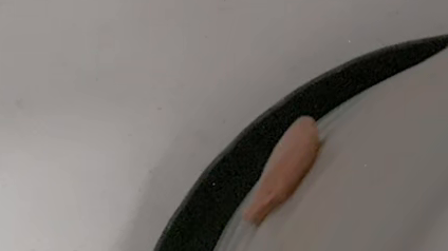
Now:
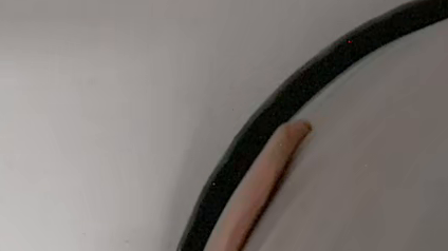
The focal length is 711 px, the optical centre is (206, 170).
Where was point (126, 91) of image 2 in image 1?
[54, 107]
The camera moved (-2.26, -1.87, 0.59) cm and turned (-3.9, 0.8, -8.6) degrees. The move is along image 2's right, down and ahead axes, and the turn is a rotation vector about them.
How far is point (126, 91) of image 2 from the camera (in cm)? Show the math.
Match in image 1: (54, 107)
Lens distortion: small, but non-square pixels can throw off triangulation
Estimated depth ≈ 21.8 cm
